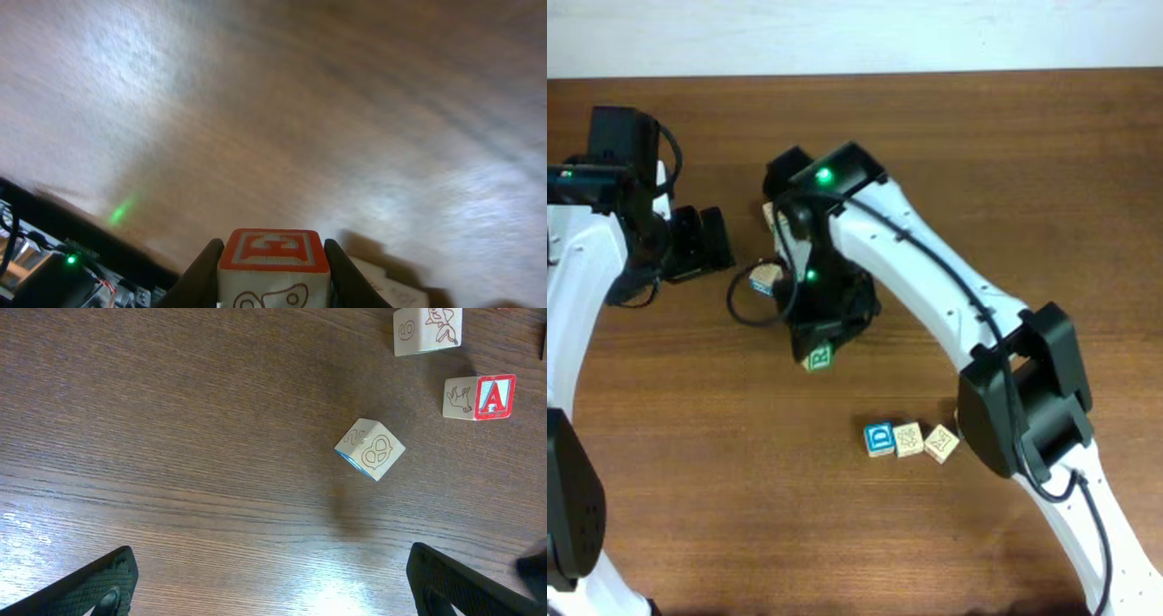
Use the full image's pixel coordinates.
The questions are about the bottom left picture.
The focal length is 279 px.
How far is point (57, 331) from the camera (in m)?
0.17
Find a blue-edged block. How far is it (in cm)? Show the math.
Pixel: (368, 448)
Endpoints: (349, 429), (391, 466)
Size in pixels = √((391 - 349)² + (466 - 429)²) = 56 px
Real size ≈ 3.9 cm
Distance = focal length × real size / size in pixels = 279 × 3.9 / 56 = 19.4 cm
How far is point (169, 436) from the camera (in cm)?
19.5
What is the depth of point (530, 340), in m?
0.22
